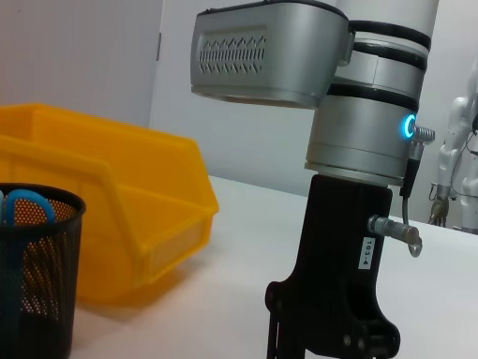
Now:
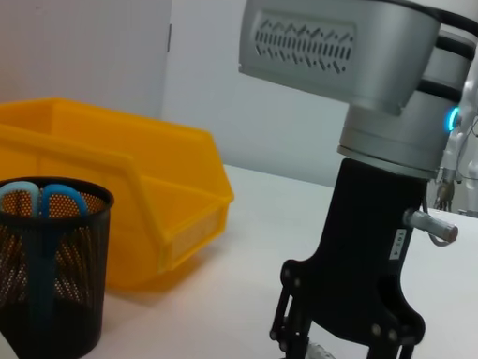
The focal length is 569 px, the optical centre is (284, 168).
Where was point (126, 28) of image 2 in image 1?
[113, 36]
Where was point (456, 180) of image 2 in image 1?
[451, 197]
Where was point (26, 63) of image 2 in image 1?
[6, 68]
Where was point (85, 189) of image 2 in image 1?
[54, 196]
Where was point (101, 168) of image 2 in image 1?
[76, 175]
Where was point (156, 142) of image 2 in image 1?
[138, 150]
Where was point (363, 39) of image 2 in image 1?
moved
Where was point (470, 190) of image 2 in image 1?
[464, 207]
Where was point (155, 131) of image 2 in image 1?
[137, 139]
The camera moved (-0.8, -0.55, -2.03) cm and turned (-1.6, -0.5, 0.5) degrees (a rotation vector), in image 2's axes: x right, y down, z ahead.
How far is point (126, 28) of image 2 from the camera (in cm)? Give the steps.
In image 1: (113, 36)
Lens distortion: small
Corrected for the turn = (113, 36) rotated by (1.6, 0.5, -0.5) degrees = (116, 21)
Shift in x = 116 - 126 = -10 px
Pixels from centre = 116 - 284 = -168 px
Depth = (focal length · move right - pixels from centre · move ahead) / shift = (569 · (-0.8) - (-168) · (-2.03)) / (-10) = (-455.2 - 341.04) / (-10) = -796.24 / (-10) = 79.6 cm
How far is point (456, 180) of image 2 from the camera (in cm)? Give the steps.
In image 1: (451, 197)
Lens distortion: small
Corrected for the turn = (451, 197) rotated by (1.6, 0.5, -0.5) degrees = (456, 180)
Shift in x = 456 - 456 = 0 px, too small to triangulate
Depth ≈ 250.0 cm
